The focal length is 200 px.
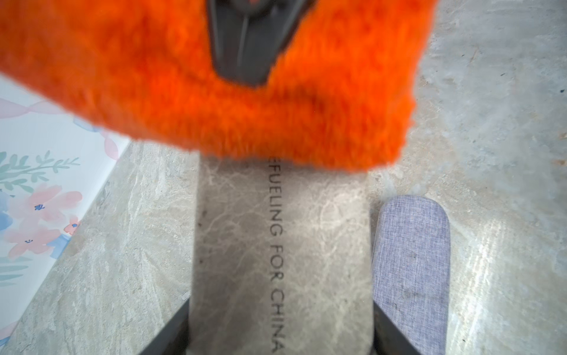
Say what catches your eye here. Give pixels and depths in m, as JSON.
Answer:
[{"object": "lilac fabric case", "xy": [410, 261], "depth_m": 0.178}]

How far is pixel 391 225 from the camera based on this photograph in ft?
0.640

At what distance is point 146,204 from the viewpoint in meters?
0.378

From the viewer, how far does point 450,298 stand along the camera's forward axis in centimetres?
18.8

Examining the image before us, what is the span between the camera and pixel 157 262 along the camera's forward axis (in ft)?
1.061

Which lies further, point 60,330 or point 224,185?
point 60,330

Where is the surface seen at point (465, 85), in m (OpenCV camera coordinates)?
(0.233, -0.111, 0.248)

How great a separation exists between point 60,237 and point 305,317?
2.048 ft

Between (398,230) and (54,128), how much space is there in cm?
61.1

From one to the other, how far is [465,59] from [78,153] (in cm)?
70.3

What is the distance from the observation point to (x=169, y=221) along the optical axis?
0.344m

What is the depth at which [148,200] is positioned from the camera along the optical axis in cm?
38.0

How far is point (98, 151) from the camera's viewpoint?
45.5 centimetres

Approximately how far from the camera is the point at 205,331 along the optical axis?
0.215 ft

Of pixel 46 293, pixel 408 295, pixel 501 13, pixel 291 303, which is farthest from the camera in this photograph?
pixel 46 293

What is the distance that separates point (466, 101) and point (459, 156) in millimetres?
70

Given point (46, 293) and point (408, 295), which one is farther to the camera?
point (46, 293)

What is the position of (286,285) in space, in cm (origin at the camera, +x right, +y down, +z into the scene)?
(0.3, 3.4, 7.0)
